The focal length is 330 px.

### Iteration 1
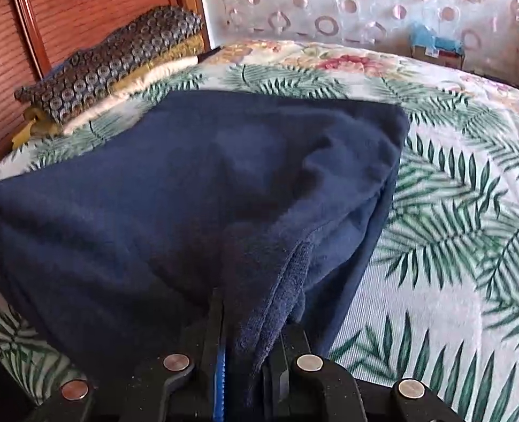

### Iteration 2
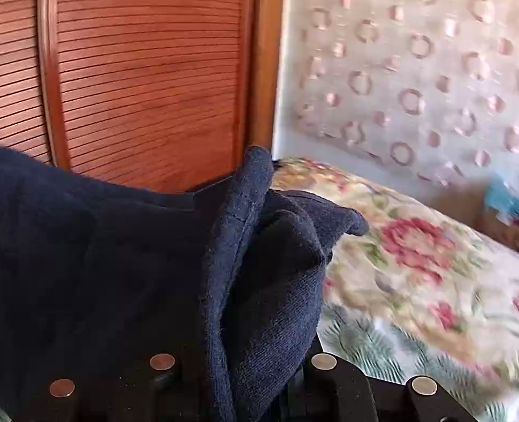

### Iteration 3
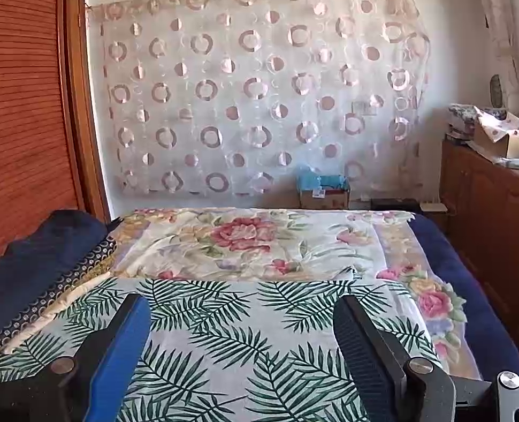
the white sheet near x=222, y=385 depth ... 31.7 cm
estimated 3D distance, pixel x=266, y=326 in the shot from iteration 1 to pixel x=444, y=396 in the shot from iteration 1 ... 11.7 cm
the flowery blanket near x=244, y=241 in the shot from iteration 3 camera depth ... 123.0 cm
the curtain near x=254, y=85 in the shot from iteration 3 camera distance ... 204.2 cm
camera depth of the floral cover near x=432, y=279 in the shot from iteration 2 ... 83.6 cm
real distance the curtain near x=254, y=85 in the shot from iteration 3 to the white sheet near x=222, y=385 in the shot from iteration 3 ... 197.7 cm
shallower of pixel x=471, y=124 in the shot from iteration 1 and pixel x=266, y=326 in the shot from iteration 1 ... Pixel x=266, y=326 in the shot from iteration 1
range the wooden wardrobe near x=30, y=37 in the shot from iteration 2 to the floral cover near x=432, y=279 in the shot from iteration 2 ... 115.5 cm
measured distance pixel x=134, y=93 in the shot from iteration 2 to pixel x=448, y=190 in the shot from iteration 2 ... 155.2 cm
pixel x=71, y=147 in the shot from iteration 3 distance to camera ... 126.3 cm
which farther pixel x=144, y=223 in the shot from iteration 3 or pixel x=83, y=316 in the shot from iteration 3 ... Pixel x=144, y=223 in the shot from iteration 3
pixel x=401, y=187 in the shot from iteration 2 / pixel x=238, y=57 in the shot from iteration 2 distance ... 114.3 cm
